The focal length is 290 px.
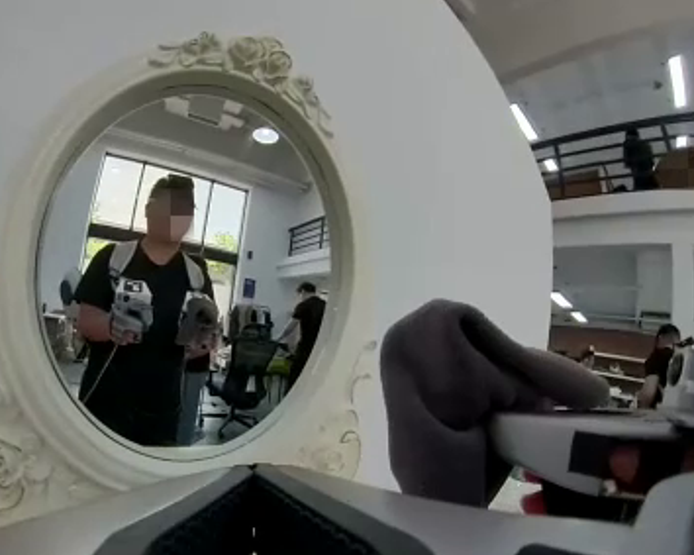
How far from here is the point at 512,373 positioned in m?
0.159

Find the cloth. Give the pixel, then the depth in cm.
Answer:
(459,399), 14.8 cm

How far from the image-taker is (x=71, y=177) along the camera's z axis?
0.251 meters

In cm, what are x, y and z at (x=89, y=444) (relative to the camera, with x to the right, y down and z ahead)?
(-28.9, 19.2, 21.9)

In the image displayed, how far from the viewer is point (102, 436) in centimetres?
24.2

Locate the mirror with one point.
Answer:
(185, 281)

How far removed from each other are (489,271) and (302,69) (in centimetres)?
72.4

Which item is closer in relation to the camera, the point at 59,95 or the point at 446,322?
the point at 446,322

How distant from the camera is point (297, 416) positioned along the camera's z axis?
0.424m

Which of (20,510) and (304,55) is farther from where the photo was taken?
(304,55)

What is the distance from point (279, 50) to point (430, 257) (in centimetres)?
48.4

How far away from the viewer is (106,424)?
25.7 centimetres

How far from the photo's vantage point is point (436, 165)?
71.4 cm

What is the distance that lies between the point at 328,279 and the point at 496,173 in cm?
81.0

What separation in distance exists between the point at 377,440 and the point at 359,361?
18.5 centimetres

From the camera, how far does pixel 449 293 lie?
0.724 metres

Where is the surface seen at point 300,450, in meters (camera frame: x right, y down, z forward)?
(-0.061, 0.275, 0.421)

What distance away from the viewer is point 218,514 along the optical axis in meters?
0.064

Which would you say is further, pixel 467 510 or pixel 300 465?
pixel 300 465
